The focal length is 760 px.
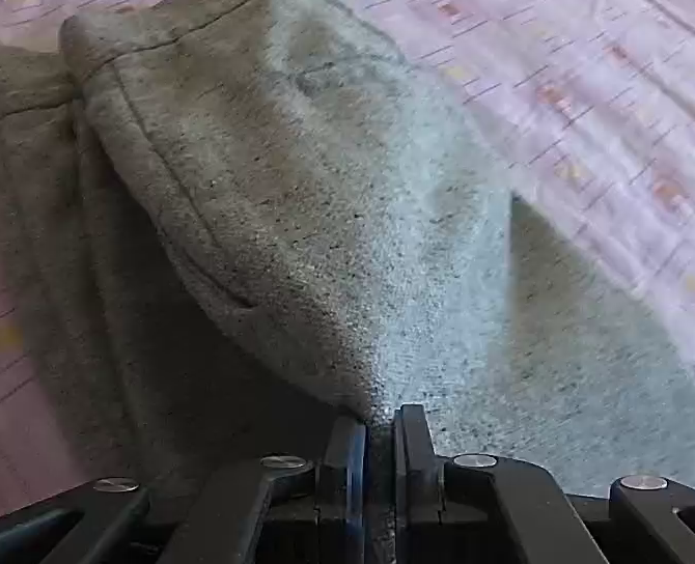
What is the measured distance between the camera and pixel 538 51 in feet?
1.533

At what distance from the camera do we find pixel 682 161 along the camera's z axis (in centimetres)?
44.4

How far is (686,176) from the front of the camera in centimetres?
43.6

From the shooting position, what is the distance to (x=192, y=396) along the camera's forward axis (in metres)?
0.205

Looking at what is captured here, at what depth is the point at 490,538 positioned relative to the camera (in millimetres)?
91

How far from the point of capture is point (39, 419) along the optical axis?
267mm

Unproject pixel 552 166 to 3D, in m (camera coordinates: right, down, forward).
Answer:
(0.111, -0.062, 0.406)

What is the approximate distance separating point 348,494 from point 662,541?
0.139ft

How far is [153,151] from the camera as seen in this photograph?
20.5 centimetres

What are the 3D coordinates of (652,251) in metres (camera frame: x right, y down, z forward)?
(0.162, -0.015, 0.390)

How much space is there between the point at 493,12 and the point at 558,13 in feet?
0.185

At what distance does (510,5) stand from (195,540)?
48.2 centimetres

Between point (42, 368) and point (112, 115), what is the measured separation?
111 millimetres

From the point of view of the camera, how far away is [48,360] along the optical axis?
0.898 feet

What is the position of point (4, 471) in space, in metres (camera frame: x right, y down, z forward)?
(-0.123, 0.068, 0.253)

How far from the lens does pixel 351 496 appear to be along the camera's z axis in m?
0.101
